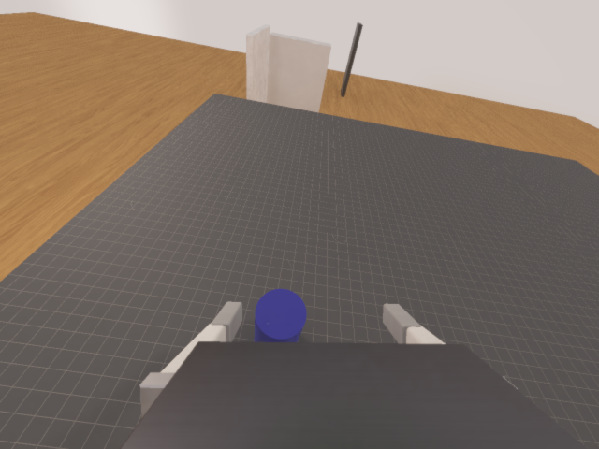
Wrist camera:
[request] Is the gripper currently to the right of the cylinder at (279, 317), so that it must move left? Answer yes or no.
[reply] yes
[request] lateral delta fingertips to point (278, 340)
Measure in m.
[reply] left: 0.021
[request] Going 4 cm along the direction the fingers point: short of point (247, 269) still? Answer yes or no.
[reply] yes
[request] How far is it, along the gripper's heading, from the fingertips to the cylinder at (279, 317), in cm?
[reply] 1.6
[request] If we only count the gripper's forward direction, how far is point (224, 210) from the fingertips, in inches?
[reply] 6.4
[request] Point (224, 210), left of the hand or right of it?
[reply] left
